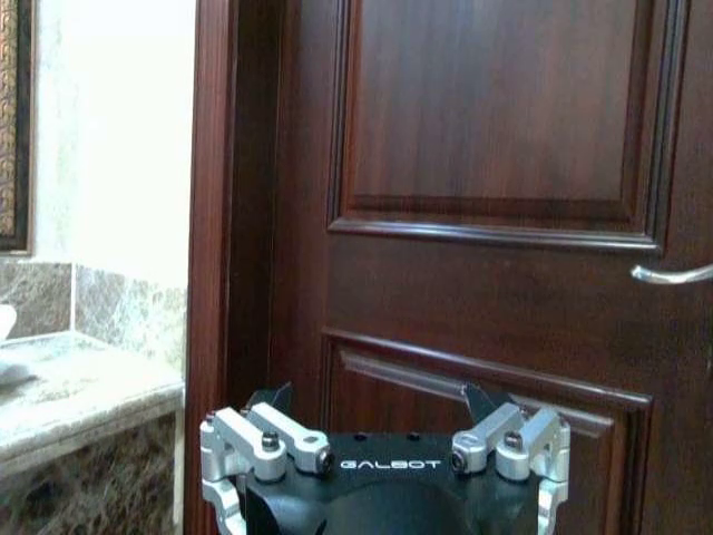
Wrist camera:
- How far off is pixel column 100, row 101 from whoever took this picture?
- ~30.0 inches.
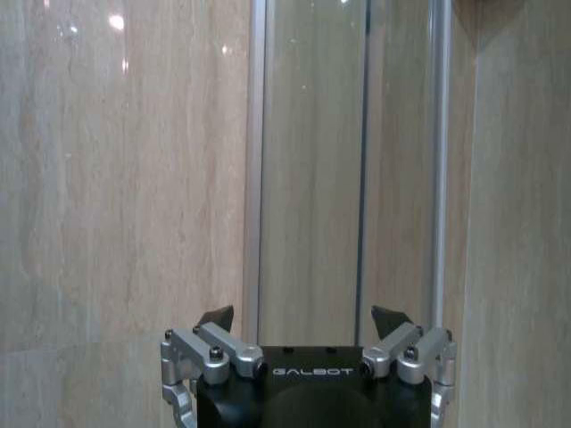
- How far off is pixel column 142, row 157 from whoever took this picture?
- ~24.3 inches.
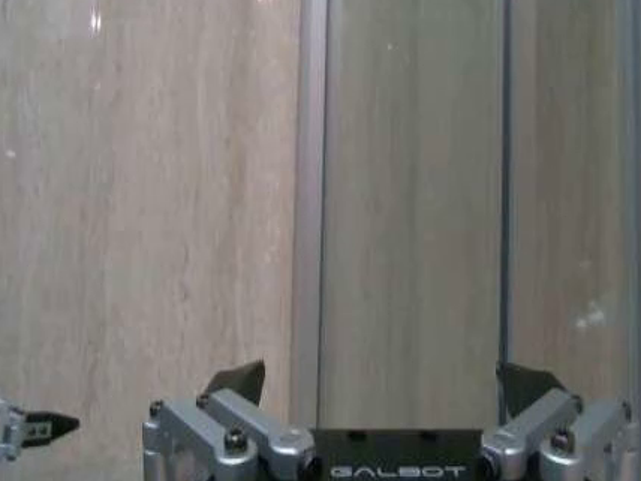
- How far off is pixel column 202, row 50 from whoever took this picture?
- ~25.9 inches.
